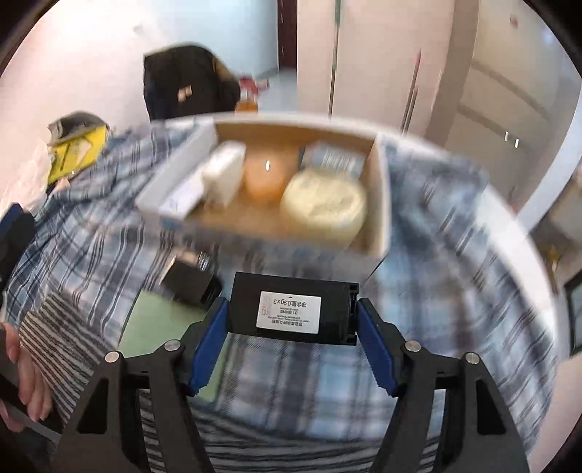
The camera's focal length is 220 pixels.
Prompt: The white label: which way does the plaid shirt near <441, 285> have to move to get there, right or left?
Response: Left

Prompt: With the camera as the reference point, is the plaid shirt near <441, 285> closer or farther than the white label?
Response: Farther

